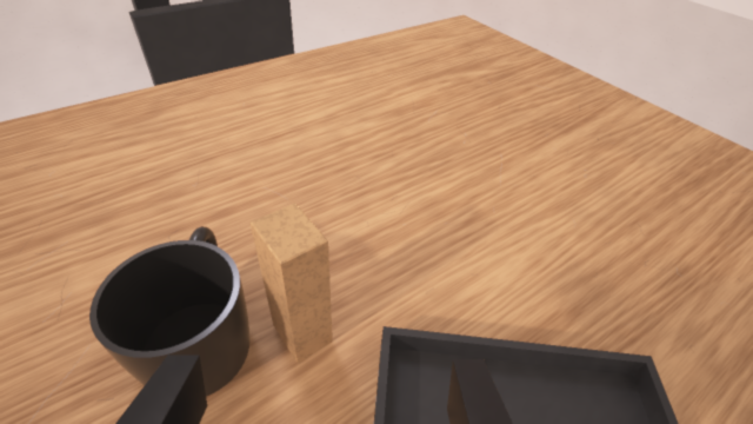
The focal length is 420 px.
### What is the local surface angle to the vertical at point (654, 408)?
About 0°

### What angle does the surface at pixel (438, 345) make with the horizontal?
About 89°

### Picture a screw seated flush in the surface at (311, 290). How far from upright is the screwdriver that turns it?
About 90°

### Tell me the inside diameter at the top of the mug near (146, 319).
About 69 mm

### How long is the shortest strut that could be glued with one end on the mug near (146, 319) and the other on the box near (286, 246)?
About 12 mm

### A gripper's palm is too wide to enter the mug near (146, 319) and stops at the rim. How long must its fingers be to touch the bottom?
About 59 mm

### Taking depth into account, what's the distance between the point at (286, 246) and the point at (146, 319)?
About 131 mm

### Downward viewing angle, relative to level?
About 44°

